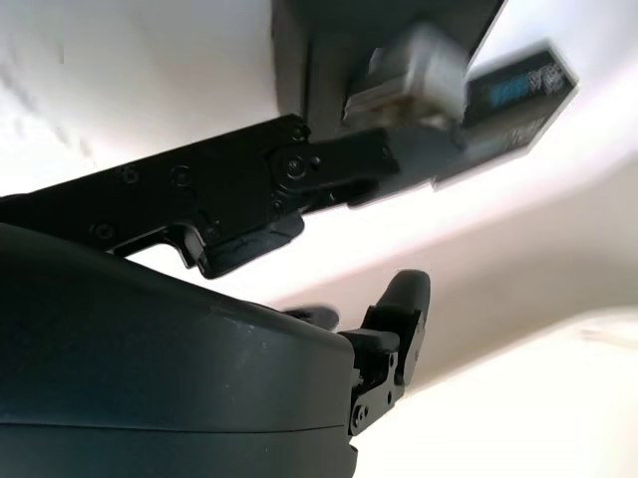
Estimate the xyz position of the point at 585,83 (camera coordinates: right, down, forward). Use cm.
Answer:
(22.9, -13.9, 34.4)

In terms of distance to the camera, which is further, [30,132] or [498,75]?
[498,75]

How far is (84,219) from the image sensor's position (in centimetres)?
6.9

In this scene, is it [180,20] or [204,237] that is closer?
[204,237]

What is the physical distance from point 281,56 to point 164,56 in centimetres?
4.8

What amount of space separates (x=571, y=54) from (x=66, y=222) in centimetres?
34.4

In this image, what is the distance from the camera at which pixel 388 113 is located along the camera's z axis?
6.22 inches

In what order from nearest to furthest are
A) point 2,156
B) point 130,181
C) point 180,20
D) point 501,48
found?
point 130,181 → point 180,20 → point 2,156 → point 501,48

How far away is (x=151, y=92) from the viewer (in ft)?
0.574

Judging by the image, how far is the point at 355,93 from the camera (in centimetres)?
16.2

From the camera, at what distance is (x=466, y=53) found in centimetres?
17.3

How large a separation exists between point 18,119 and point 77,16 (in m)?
0.057

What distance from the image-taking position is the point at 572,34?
0.264 m

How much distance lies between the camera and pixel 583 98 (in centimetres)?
37.3

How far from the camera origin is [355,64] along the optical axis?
0.151m

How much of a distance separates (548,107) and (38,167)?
0.305 metres

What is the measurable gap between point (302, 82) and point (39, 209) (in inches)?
4.34

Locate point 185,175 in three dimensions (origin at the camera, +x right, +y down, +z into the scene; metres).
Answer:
(-0.028, -0.013, 0.079)

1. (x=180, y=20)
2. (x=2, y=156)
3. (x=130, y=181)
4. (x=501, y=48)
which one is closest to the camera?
(x=130, y=181)

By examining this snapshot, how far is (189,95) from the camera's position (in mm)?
185

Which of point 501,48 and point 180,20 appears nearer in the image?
point 180,20

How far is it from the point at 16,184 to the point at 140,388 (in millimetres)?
197

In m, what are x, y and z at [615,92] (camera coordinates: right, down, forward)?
(0.290, -0.149, 0.391)
